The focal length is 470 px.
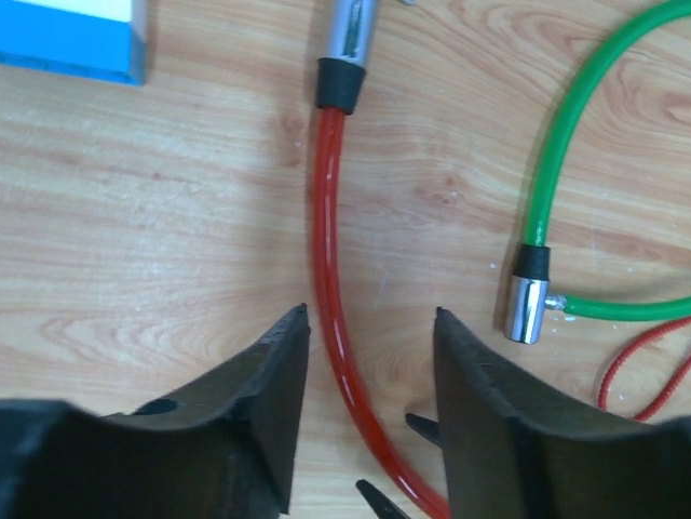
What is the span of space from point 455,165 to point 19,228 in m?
0.22

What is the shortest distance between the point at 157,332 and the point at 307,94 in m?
0.14

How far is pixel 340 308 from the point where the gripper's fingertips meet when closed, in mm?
105

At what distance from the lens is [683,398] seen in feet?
1.08

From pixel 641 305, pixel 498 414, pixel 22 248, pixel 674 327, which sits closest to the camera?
pixel 498 414

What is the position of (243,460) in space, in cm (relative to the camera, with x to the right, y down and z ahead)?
(-1.6, 3.2, 7.6)

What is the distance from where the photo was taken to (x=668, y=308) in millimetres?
278

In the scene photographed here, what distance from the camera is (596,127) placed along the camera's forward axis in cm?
27.6

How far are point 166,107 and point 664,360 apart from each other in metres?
0.36

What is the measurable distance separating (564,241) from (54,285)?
0.28 meters

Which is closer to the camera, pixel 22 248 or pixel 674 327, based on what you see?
pixel 22 248

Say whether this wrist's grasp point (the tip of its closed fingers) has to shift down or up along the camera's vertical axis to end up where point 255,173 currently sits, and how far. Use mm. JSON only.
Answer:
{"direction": "up", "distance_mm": 62}

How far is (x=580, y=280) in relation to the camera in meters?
0.29

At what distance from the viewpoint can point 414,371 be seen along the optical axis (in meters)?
0.28

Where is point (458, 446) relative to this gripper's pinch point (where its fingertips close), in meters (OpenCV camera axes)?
(0.016, 0.023, -0.047)

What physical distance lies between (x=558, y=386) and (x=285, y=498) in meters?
0.24

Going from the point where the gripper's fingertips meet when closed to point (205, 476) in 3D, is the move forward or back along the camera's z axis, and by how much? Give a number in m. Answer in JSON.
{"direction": "back", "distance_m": 0.090}

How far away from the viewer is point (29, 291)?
9.03 inches

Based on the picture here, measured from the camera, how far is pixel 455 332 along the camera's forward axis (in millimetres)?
123

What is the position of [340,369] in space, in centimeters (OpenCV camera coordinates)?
(-0.2, 6.1, 25.9)

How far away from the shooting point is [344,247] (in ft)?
0.84

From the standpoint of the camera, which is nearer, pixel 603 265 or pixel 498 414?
pixel 498 414

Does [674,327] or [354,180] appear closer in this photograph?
[354,180]

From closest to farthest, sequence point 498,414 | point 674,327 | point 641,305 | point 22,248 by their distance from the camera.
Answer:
point 498,414
point 22,248
point 641,305
point 674,327

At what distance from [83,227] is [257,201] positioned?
0.269 feet

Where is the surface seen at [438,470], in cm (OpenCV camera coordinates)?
(6.0, 13.6, 29.4)

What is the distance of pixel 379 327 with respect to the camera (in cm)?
26.9
